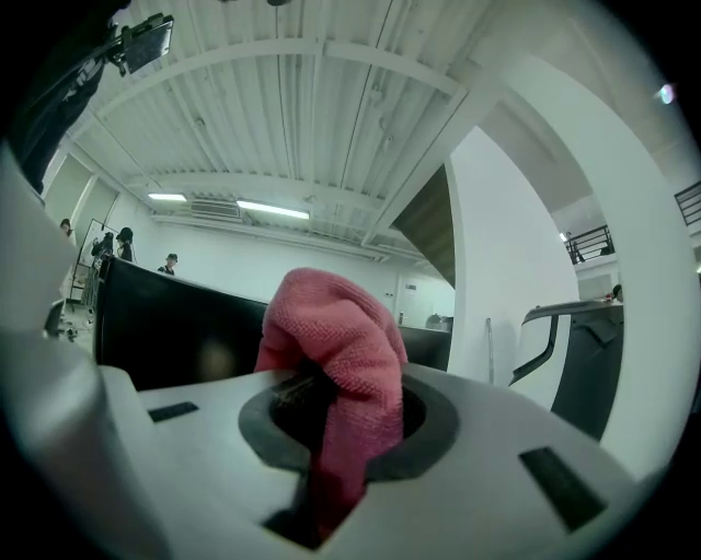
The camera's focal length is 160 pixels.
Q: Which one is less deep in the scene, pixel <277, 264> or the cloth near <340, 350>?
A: The cloth near <340, 350>
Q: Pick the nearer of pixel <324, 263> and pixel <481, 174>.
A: Pixel <481, 174>
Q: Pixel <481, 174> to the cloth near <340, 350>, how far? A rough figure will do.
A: ~7ft
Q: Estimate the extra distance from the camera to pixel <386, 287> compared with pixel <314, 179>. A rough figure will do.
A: ~6ft
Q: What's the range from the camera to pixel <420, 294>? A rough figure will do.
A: ~13ft
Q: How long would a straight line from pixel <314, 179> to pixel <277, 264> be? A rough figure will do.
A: ~7ft
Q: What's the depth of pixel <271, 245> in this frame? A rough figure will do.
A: ~12ft
